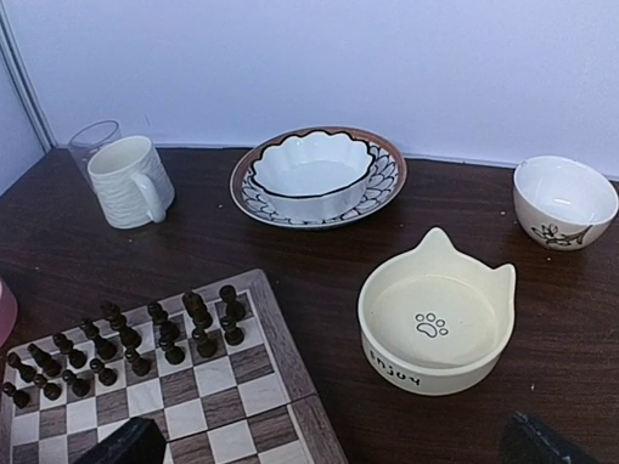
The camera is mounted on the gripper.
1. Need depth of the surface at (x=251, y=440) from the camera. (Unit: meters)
0.261 meters
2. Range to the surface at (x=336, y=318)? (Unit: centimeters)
36.5 centimeters
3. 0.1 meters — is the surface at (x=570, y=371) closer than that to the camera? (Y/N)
N
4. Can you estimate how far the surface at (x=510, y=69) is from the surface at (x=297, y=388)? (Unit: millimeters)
442 millimeters
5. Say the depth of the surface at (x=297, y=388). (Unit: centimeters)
29.0 centimeters
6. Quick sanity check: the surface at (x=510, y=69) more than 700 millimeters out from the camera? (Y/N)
N
